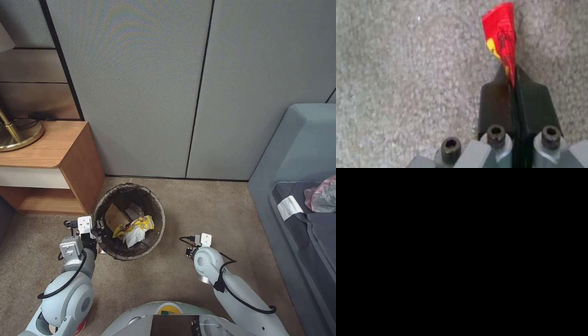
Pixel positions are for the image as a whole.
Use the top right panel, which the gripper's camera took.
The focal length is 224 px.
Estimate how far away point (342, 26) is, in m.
0.140
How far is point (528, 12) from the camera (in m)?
0.126
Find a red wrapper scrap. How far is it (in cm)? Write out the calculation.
Location: (502, 38)
Edges: (487, 46), (515, 44)
Apparent size = sqrt((515 - 487)^2 + (46 - 44)^2) = 28 px
True size: about 1.6 cm
Distance from the camera = focal length * true size / apparent size = 224 * 1.6 / 28 = 12.8 cm
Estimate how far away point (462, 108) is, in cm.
13.4
